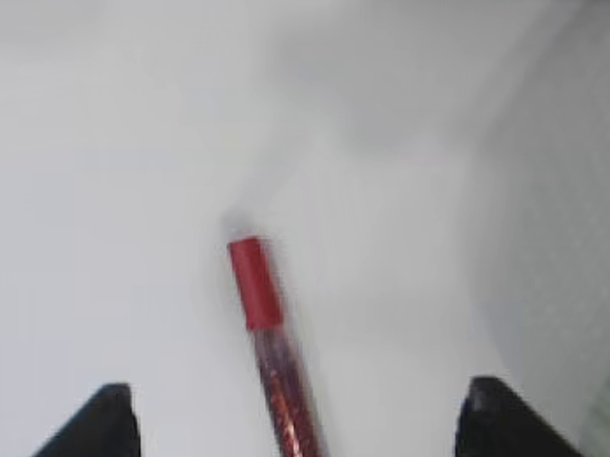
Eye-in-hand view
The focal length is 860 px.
Measured from the camera, the red glue pen at (290,417) is 30.0 cm away.
The range from the camera to the spot at pixel (225,450) is 31.0 cm.
The spot at pixel (586,181) is at a depth of 31.3 cm.
The range from the camera to the spot at pixel (48,264) is 31.3 cm.
The distance from the camera to the spot at pixel (345,0) is 31.9 cm.
Relative to the camera, the spot at pixel (382,348) sits at a depth of 31.2 cm.
The z-distance from the camera to the spot at pixel (399,64) is 31.7 cm.
